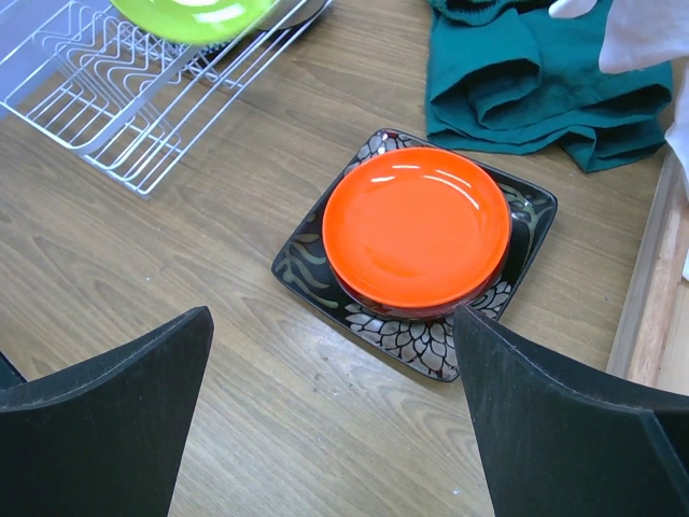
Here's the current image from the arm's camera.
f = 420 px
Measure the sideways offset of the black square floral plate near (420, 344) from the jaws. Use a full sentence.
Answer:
The left/right gap between the gripper fingers and the black square floral plate measures 0.064 metres to the right.
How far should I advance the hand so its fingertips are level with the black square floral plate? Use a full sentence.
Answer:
Moving straight along its axis, the tool tip reaches the level of the black square floral plate after 0.084 metres.
